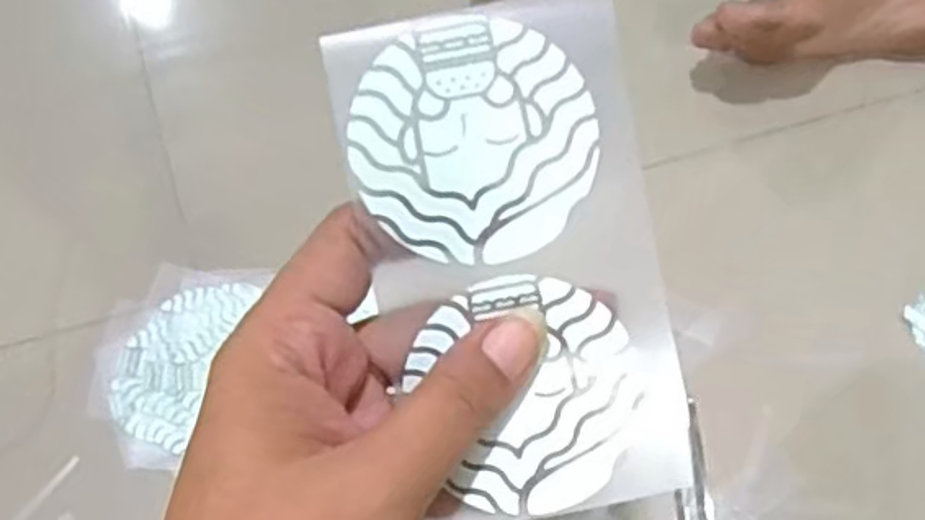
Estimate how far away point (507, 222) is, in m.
0.26
